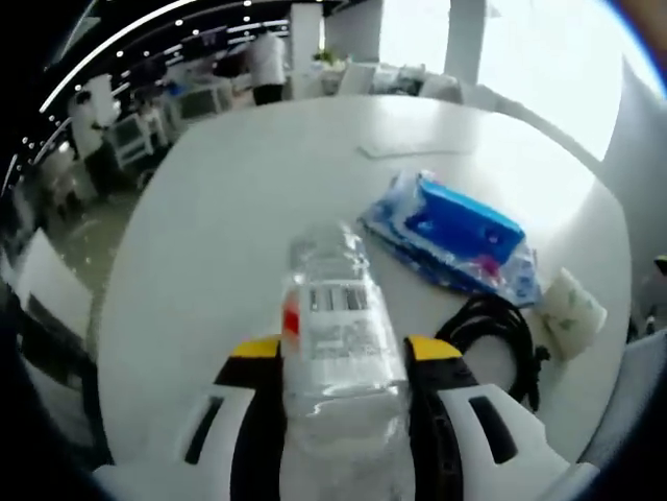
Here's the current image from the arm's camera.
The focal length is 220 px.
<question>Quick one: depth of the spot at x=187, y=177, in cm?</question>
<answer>I'd say 33.0 cm.</answer>
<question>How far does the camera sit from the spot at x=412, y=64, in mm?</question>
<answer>2033 mm, roughly.</answer>
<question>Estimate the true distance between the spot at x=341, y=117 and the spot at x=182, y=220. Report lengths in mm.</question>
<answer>The distance is about 480 mm.</answer>
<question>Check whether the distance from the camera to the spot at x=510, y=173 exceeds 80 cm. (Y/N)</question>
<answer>N</answer>
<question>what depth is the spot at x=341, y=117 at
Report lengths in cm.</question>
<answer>About 53.9 cm.</answer>
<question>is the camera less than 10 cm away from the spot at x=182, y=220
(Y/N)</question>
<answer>N</answer>
